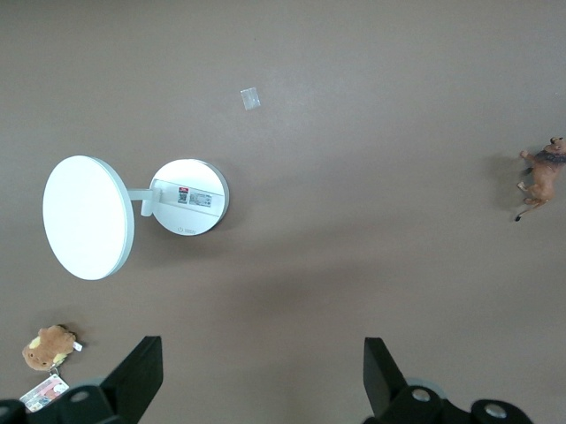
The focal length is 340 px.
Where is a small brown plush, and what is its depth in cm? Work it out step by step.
Location: (49, 345)
Edge pixels: (30, 367), (67, 330)
Span in the image = sqrt((67 - 30)^2 + (367 - 330)^2) = 52 px
True span: about 8.4 cm
Depth = focal length * true span / span in the image = 340 * 8.4 / 52 = 54.9 cm
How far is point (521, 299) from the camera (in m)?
0.573
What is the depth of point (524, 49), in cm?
51.0
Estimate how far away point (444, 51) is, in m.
0.512
